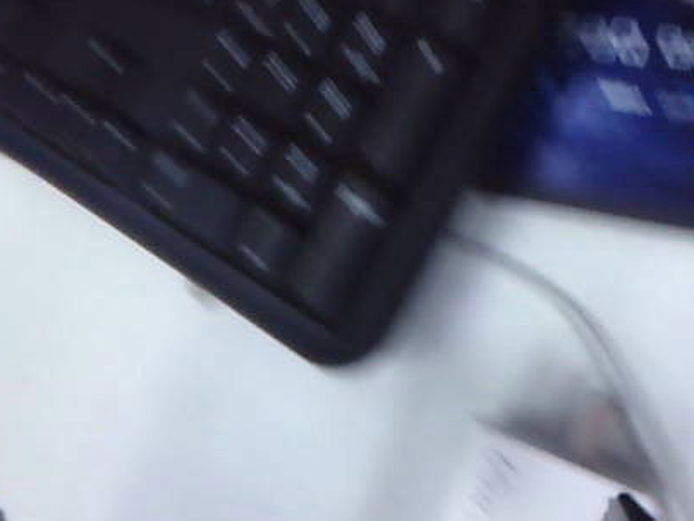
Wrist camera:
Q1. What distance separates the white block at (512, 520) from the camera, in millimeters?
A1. 178

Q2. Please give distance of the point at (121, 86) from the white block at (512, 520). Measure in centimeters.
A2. 16.5

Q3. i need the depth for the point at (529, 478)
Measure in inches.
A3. 7.0

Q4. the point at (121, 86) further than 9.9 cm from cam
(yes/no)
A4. Yes

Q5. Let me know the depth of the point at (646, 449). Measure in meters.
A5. 0.197

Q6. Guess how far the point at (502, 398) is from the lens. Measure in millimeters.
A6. 212

